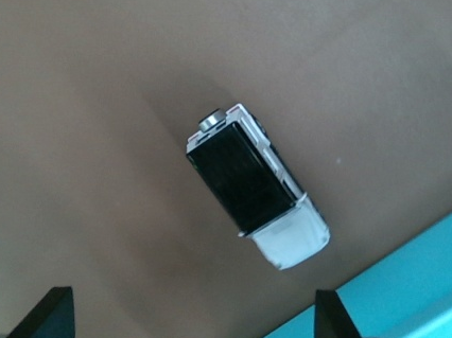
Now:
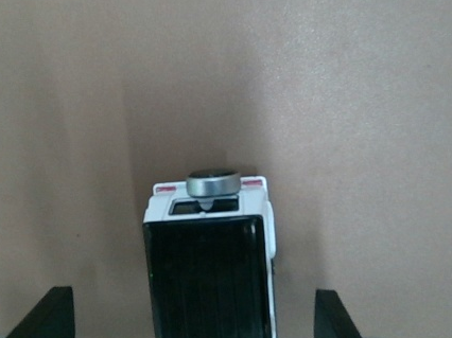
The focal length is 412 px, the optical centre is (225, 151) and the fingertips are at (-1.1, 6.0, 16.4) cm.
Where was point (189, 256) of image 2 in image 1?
[214, 159]
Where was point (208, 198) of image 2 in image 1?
[212, 128]
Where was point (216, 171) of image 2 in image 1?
[214, 114]
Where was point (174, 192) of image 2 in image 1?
[197, 136]
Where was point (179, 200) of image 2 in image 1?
[199, 138]
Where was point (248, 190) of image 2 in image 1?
[231, 113]
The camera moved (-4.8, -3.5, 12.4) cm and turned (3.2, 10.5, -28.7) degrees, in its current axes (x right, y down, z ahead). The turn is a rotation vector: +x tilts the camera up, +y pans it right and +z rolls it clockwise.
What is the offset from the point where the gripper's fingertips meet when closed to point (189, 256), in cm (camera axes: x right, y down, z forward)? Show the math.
Match in image 1: (214, 159)
Lens distortion: small
With the camera's turn undone = (214, 159) rotated by (-3.2, -10.5, 28.7) degrees = (132, 156)
Parallax in y = 156 − 256 = -100 px
Pixels from centre = 156 − 151 = 5 px
Depth = (focal length × move down − pixels from centre × move ahead) / parallax = (412 × (-3.5) − 5 × 12.4) / (-100) = (-1442 − 62) / (-100) = -1504 / (-100) = 15.0 cm
Right of the camera = (x − centre x) × depth / focal length = (189 − 225) × 15.0 / 412 = -1.3 cm
Down from the camera = (y − centre y) × depth / focal length = (256 − 151) × 15.0 / 412 = 3.8 cm
Offset = (right, down, depth) − fingertips = (-1.3, 3.8, 15.0) − (-1.1, 6.0, 16.4) = (-0.2, -2.2, -1.4) cm
Would the fingertips close on that exact spot? no
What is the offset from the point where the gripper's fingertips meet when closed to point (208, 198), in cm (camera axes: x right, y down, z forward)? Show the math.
Match in image 1: (212, 128)
Lens distortion: small
With the camera's turn undone = (212, 128) rotated by (-3.2, -10.5, 28.7) degrees = (146, 128)
Parallax in y = 128 − 198 = -70 px
Pixels from centre = 128 − 151 = -23 px
Depth = (focal length × move down − pixels from centre × move ahead) / parallax = (412 × (-3.5) − (-23) × 12.4) / (-70) = (-1442 − (-285.2)) / (-70) = -1156.8 / (-70) = 16.5 cm
Right of the camera = (x − centre x) × depth / focal length = (208 − 225) × 16.5 / 412 = -0.7 cm
Down from the camera = (y − centre y) × depth / focal length = (198 − 151) × 16.5 / 412 = 1.9 cm
Offset = (right, down, depth) − fingertips = (-0.7, 1.9, 16.5) − (-1.1, 6.0, 16.4) = (0.4, -4.1, 0.1) cm
Would the fingertips close on that exact spot? no
